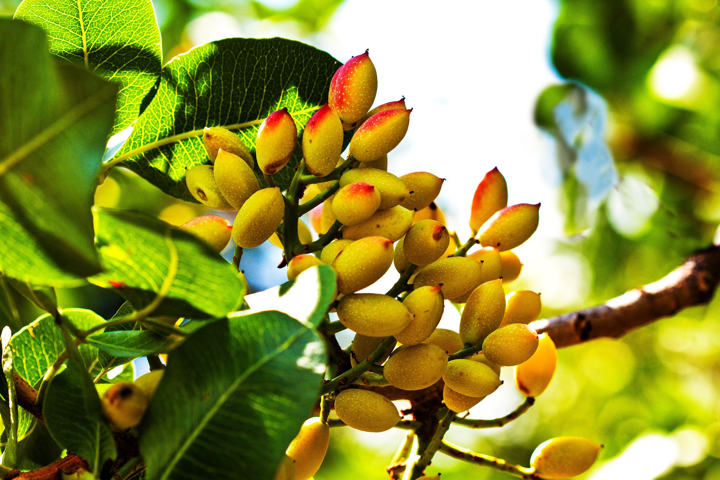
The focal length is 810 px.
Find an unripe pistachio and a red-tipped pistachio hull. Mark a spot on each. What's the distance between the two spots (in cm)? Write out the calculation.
Unripe pistachio: pixel (373, 314), depth ≈ 20.1 cm
Red-tipped pistachio hull: pixel (353, 89), depth ≈ 23.2 cm
Difference across the image ≈ 6.2 cm
Depth difference = 23.2 − 20.1 = 3.1 cm
Distance = √(difference across the image² + depth difference²) = √(6.2² + 3.1²) = 6.9 cm
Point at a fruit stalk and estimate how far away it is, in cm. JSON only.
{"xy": [497, 420], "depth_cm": 26.4}
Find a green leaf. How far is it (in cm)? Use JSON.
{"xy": [224, 103], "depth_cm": 26.0}
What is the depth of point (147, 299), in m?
0.18
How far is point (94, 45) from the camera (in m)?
0.25
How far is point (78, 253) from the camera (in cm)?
16.6
